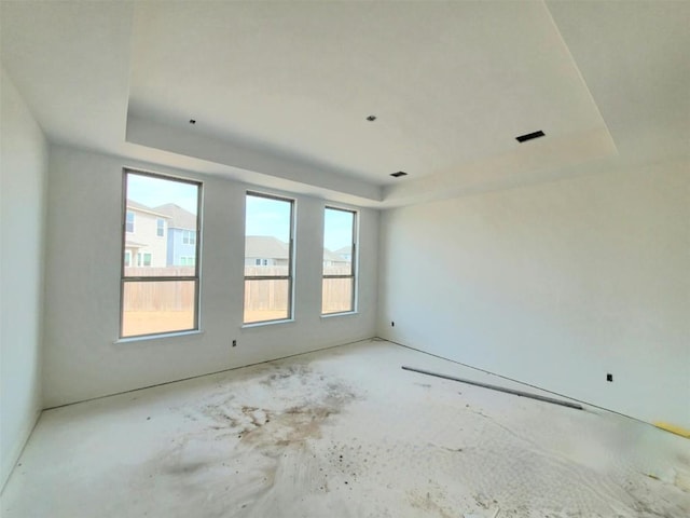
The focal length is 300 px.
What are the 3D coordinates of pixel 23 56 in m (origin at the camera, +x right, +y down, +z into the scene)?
(-1.80, -1.13, 1.65)

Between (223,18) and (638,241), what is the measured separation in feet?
14.0

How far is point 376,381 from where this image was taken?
3.89 metres

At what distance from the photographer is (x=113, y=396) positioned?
324cm

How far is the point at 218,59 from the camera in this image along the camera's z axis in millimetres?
2068

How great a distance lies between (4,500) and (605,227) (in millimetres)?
5596

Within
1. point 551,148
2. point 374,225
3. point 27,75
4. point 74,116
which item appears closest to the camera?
point 27,75

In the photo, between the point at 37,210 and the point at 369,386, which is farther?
the point at 369,386

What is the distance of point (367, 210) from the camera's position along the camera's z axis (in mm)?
5918

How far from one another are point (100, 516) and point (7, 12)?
266 centimetres

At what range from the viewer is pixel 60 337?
3.02 metres

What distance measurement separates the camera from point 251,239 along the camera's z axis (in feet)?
14.5

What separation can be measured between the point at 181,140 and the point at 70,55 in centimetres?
161

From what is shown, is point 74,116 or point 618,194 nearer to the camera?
point 74,116

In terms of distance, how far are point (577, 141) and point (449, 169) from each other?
1488 millimetres

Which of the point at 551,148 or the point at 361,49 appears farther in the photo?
the point at 551,148

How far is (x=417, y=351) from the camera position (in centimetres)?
525

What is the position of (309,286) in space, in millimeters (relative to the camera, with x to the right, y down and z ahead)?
(-600, 471, 5074)

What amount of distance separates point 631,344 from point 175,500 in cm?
440

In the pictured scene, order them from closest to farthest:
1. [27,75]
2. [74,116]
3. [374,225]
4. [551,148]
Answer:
[27,75], [74,116], [551,148], [374,225]

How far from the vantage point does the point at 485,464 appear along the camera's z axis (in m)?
2.31

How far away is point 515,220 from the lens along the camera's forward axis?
4.13 meters

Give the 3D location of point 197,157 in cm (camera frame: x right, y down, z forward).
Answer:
(-166, -115, 334)
